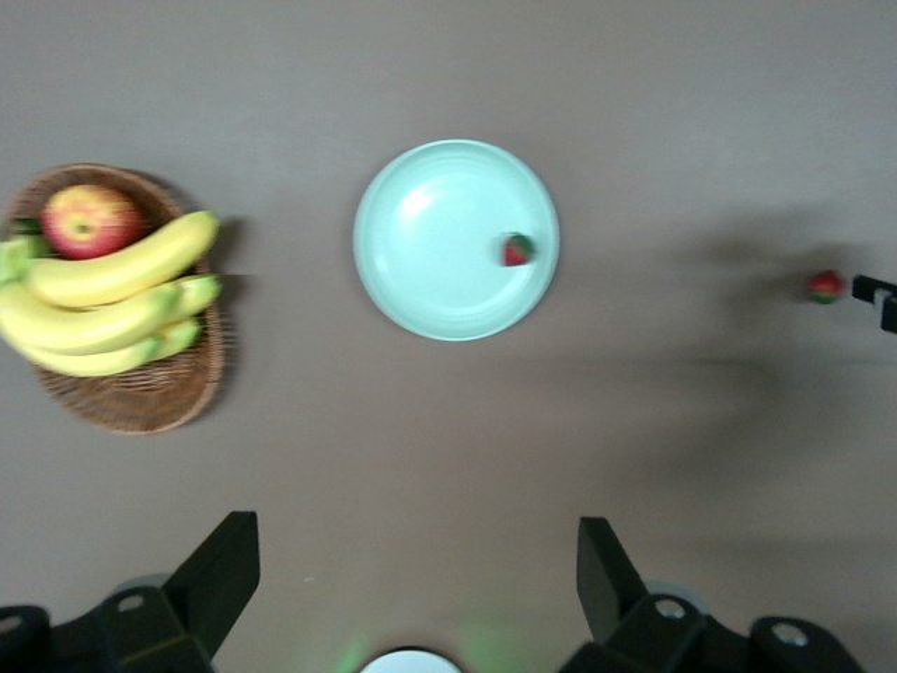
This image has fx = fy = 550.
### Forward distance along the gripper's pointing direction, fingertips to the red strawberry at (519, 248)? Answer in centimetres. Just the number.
38.7

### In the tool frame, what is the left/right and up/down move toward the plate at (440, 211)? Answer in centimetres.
0.3 to the left, 16.1 up

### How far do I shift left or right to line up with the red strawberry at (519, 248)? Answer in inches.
3.0 to the right

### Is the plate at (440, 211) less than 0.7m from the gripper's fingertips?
Yes.

